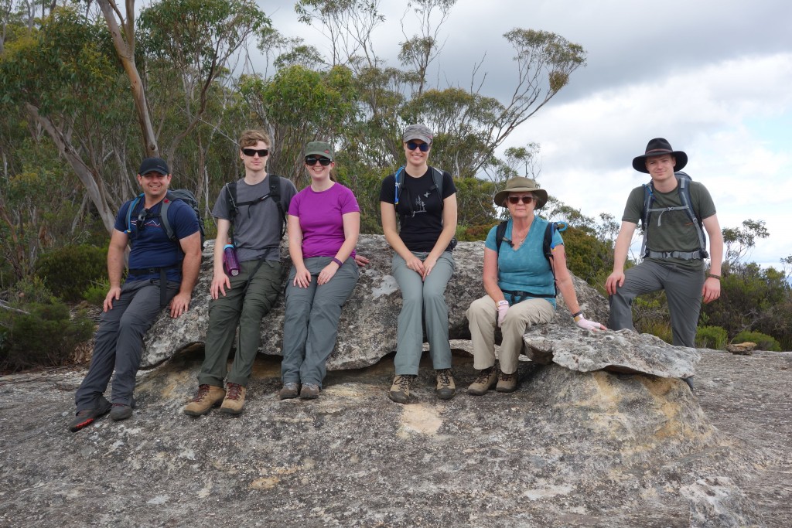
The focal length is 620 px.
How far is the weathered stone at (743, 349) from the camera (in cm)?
789.1
